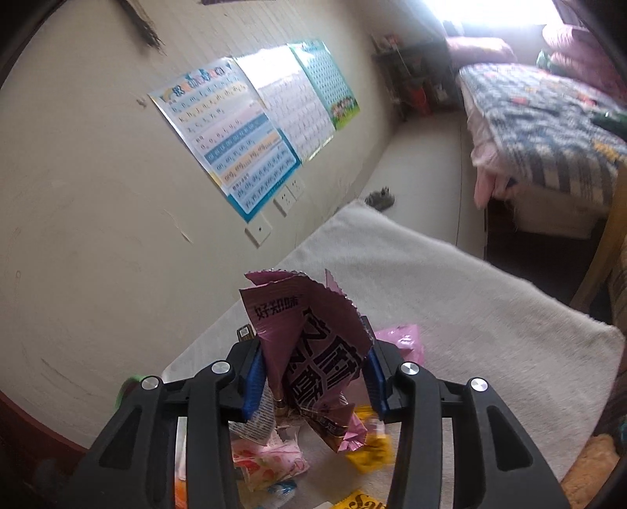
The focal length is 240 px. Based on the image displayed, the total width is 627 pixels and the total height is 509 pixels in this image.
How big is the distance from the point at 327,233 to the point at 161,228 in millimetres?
490

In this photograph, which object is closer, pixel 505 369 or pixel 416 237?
pixel 505 369

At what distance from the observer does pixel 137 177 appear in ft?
1.680

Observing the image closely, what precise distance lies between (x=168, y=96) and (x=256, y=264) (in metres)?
0.686

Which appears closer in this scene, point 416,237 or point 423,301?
point 423,301

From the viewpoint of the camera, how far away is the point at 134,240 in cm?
53.1

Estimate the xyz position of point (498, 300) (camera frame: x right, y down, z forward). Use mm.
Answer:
(207, 41, 207)

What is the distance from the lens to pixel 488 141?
13.38 inches

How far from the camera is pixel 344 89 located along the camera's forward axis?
1.216 metres

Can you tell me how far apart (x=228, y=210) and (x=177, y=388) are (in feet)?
2.509

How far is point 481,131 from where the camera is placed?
412 millimetres

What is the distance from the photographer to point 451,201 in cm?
95.4

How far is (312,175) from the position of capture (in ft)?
3.475

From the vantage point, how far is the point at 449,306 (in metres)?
0.239

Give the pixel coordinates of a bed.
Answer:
(549, 118)

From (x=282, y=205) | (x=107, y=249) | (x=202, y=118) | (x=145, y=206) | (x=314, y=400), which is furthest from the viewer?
(x=282, y=205)

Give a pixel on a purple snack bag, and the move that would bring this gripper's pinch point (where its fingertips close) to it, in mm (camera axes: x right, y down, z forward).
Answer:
(298, 325), offset (-7, -10, -29)

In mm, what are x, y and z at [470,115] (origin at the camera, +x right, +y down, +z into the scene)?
(543, -511, 574)

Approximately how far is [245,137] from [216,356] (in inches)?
29.52
